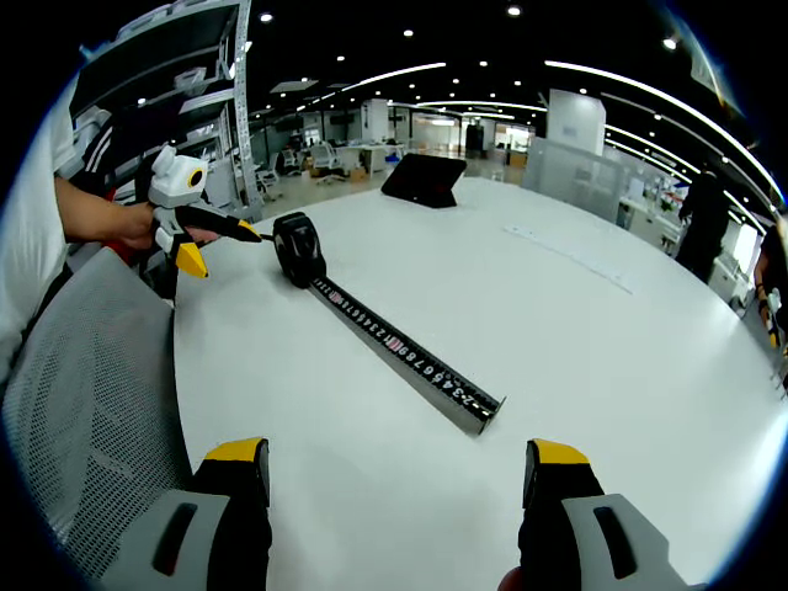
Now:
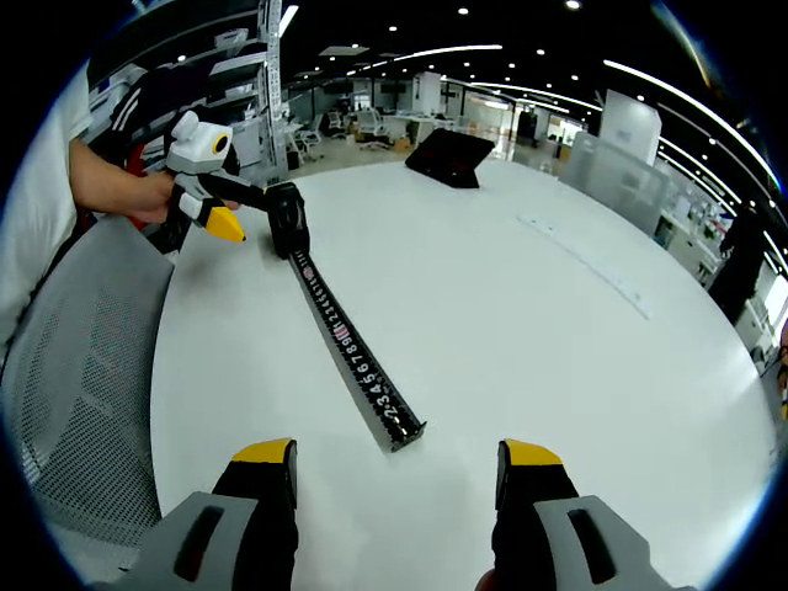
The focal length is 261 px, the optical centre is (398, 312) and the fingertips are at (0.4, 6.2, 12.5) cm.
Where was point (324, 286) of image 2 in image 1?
[360, 306]
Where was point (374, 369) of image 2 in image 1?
[441, 369]
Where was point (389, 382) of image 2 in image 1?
[458, 376]
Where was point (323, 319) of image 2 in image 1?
[371, 336]
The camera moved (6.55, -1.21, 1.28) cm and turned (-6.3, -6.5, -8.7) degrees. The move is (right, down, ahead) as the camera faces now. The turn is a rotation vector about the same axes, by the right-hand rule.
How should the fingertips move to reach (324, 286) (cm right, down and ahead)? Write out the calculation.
Same point in image 1: (360, 306)
Lens distortion: small
Corrected for the turn = (360, 306) rotated by (6.3, 6.5, 8.7) degrees = (393, 274)
Shift in x = 393 − 324 = 69 px
Pixels from centre = 393 − 398 = -5 px
Depth = (focal length × move right − pixels from centre × move ahead) ÷ shift = (261 × 6.55 − (-5) × 1.28) ÷ 69 = (1709.55 − (-6.4)) ÷ 69 = 1715.95 ÷ 69 = 24.9 cm
Right of the camera ≈ -7.3 cm
Down from the camera ≈ -2.6 cm
From the fingertips = (right, down, depth) − fingertips = (-7.3, -2.6, 24.9) − (0.4, 6.2, 12.5) = (-7.7, -8.8, 12.4) cm
Would the fingertips close on that exact spot? no
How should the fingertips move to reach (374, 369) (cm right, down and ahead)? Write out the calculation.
Same point in image 1: (441, 369)
Lens distortion: small
Corrected for the turn = (441, 369) rotated by (6.3, 6.5, 8.7) degrees = (464, 349)
Shift in x = 464 − 374 = 90 px
Pixels from centre = 464 − 398 = 66 px
Depth = (focal length × move right − pixels from centre × move ahead) ÷ shift = (261 × 6.55 − 66 × 1.28) ÷ 90 = (1709.55 − 84.48) ÷ 90 = 1625.07 ÷ 90 = 18.1 cm
Right of the camera ≈ -1.7 cm
Down from the camera ≈ 4.1 cm
From the fingertips = (right, down, depth) − fingertips = (-1.7, 4.1, 18.1) − (0.4, 6.2, 12.5) = (-2.1, -2.1, 5.6) cm
Would the fingertips close on that exact spot? no
